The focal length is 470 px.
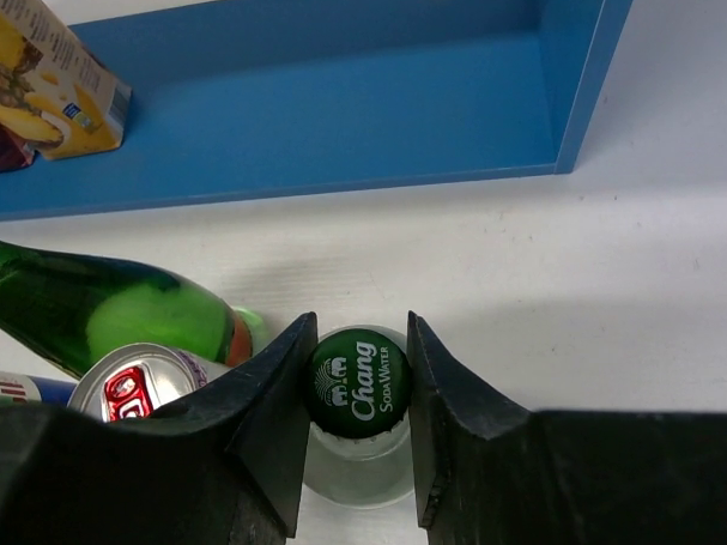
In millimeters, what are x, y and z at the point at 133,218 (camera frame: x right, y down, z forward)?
(-176, -41, 363)

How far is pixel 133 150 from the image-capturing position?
373 millimetres

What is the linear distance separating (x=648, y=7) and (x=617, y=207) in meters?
0.17

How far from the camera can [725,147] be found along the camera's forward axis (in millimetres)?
282

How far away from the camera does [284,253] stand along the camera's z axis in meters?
0.32

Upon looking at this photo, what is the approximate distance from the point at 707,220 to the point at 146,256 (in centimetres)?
37.2

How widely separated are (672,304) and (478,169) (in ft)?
0.46

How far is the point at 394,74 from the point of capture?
343 millimetres

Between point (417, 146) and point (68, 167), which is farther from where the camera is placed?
point (68, 167)

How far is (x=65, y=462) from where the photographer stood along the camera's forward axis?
0.111 ft

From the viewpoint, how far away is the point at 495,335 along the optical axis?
10.81 inches

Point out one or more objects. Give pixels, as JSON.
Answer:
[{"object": "clear soda water bottle", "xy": [357, 464]}]

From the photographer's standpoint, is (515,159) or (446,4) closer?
(515,159)

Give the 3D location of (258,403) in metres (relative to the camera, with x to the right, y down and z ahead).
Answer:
(-0.018, 0.023, 0.083)

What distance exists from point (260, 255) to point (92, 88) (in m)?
0.18

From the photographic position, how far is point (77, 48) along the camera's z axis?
33.5 cm

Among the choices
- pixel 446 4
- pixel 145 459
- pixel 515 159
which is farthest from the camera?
pixel 446 4

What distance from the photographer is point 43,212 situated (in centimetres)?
37.6
